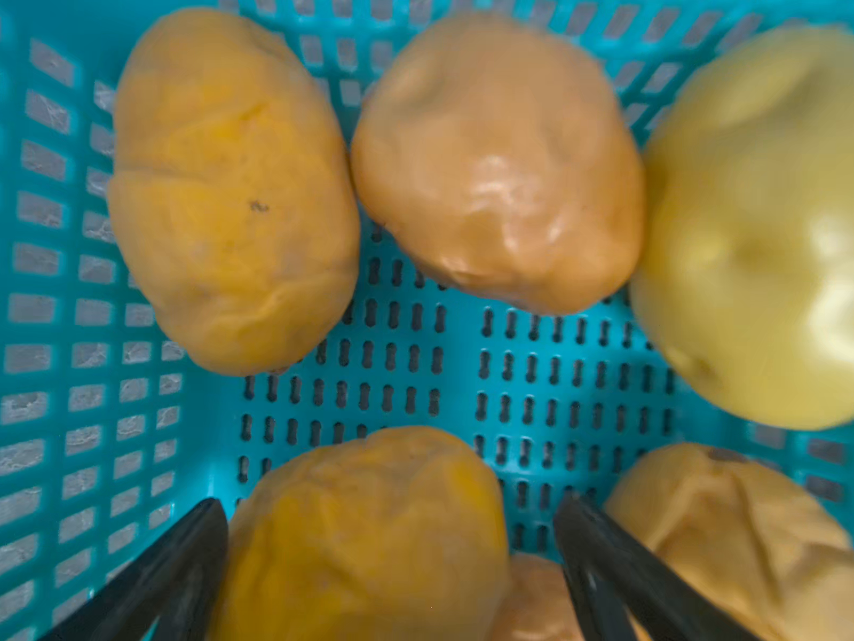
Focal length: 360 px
The yellow-green potato at (767, 288) sits 0.106 m from the gripper's fingertips.
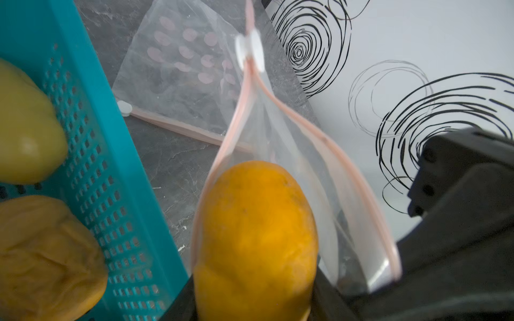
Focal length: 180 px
The teal basket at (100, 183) sits 0.120 m from the gripper's fingertips.
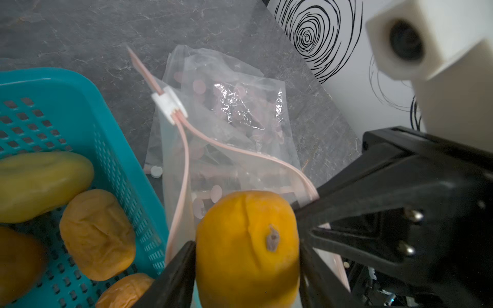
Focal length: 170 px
The paler yellow potato at (43, 179) sits 0.200 m from the gripper's fingertips.
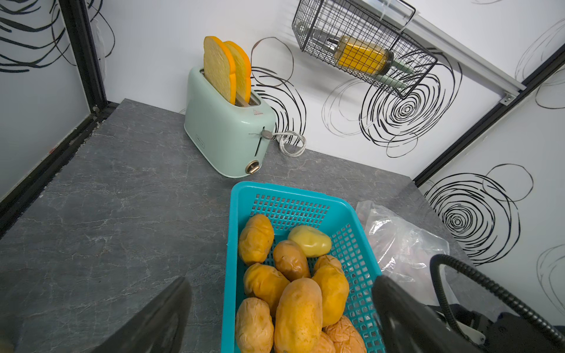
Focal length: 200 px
The paler yellow potato at (299, 310) sits 0.188 m from the gripper's fingertips.
